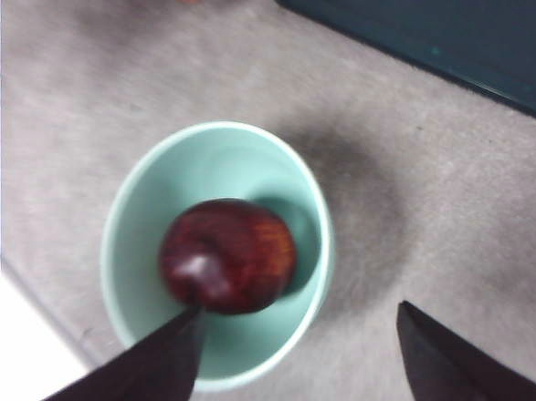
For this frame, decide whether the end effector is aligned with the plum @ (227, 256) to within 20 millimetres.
no
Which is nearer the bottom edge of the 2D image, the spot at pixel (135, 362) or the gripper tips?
The spot at pixel (135, 362) is nearer the bottom of the 2D image than the gripper tips.
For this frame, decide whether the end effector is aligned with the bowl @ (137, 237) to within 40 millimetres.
no
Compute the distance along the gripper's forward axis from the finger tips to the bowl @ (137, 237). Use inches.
Approx. 3.4 inches.
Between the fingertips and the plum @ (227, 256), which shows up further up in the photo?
In the photo, the plum @ (227, 256) appears further up.
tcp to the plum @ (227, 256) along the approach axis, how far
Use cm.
6.0 centimetres along the approach axis.
